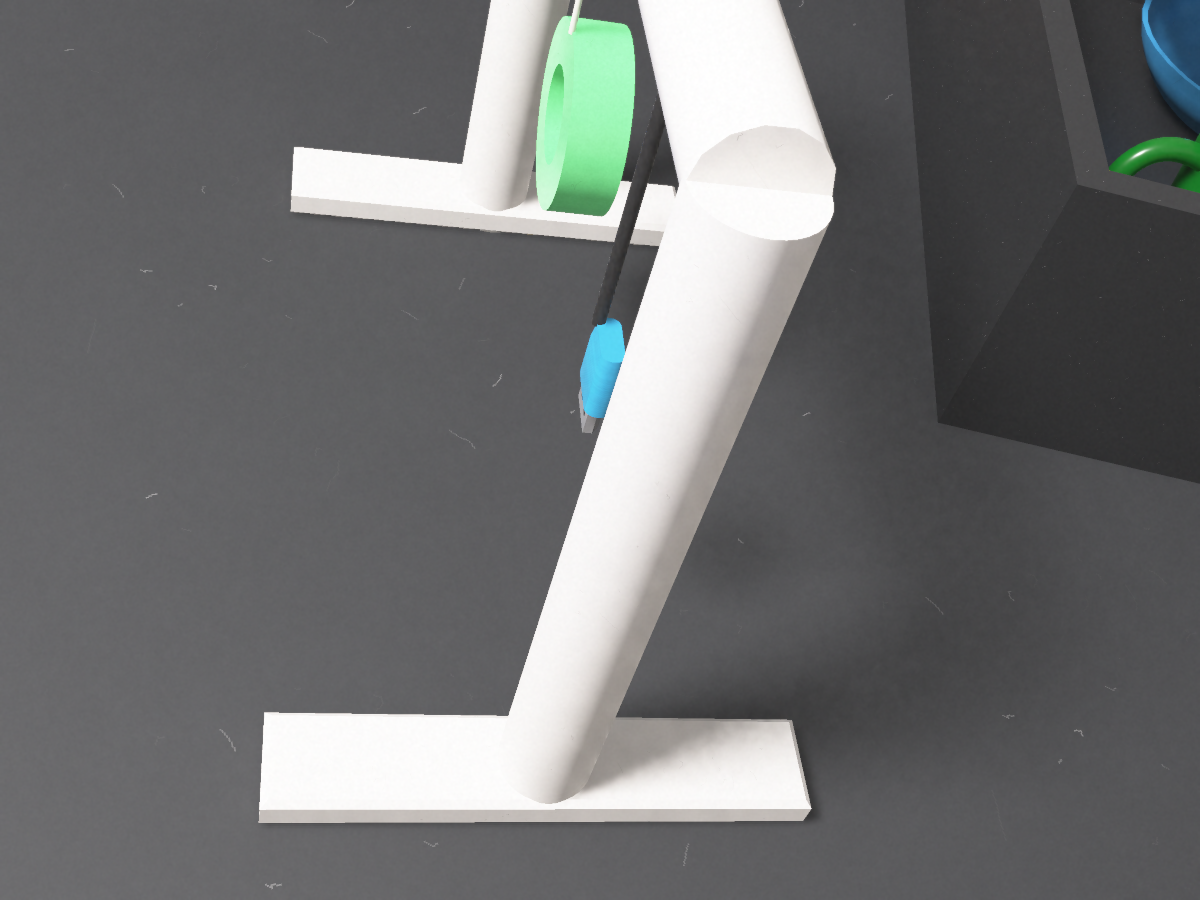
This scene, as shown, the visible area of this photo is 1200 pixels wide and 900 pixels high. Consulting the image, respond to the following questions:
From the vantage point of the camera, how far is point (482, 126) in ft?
1.77

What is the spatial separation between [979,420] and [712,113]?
1.093 ft

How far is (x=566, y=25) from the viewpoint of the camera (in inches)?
17.38

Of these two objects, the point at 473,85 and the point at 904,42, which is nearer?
the point at 473,85

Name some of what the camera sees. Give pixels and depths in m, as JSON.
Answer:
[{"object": "plug", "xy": [600, 372], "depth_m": 0.366}]

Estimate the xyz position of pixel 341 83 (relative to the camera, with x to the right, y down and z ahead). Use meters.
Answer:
(-0.114, -0.161, 0.618)

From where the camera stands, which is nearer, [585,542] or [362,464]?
[585,542]

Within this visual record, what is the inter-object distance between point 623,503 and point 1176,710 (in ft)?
0.92

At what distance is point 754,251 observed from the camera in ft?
0.81

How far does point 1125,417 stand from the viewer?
54.3 centimetres

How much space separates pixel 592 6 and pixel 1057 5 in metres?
0.24

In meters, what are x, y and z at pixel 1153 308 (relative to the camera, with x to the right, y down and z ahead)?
(0.198, -0.051, 0.503)

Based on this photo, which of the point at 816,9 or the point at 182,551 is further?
the point at 816,9

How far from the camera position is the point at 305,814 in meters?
0.39

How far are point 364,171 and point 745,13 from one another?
1.060 ft

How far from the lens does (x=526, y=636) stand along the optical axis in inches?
17.67

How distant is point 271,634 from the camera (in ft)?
1.41

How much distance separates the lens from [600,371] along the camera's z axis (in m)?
0.37
